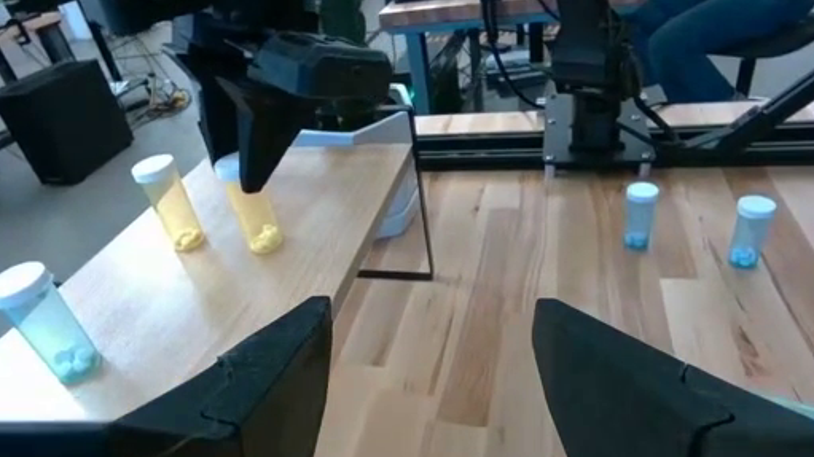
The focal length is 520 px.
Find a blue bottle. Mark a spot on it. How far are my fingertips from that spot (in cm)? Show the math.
Where the fingertips would meet: pixel (443, 323), depth ≈ 11.0 cm
Blue bottle: pixel (40, 319), depth ≈ 24.2 cm
Ahead = object depth - fingertip depth = 24.2 - 11.0 = 13.2 cm
Right of the fingertips ≈ -17.8 cm
Down from the fingertips ≈ 2.2 cm
Straight-line distance = √(ahead² + right² + down²) = √(13.2² + (-17.8)² + 2.2²) = 22.3 cm
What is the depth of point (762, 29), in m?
1.575
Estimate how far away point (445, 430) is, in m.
0.371
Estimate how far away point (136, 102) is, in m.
3.809
